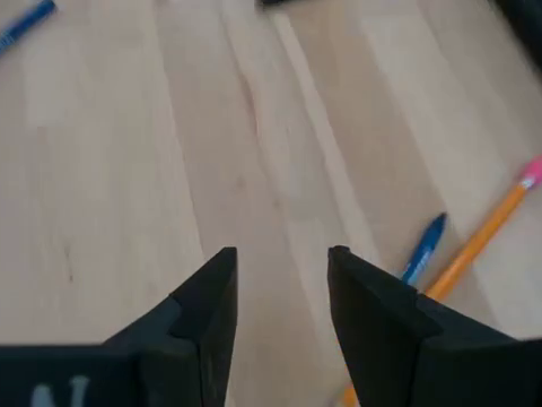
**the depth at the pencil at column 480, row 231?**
21.0 cm.

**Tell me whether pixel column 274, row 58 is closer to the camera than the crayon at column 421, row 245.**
No.

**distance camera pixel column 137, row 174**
22.0 cm.

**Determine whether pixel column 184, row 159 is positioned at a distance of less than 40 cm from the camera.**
Yes.

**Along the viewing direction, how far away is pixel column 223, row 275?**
8.2 cm.

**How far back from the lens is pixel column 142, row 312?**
19.3 cm.

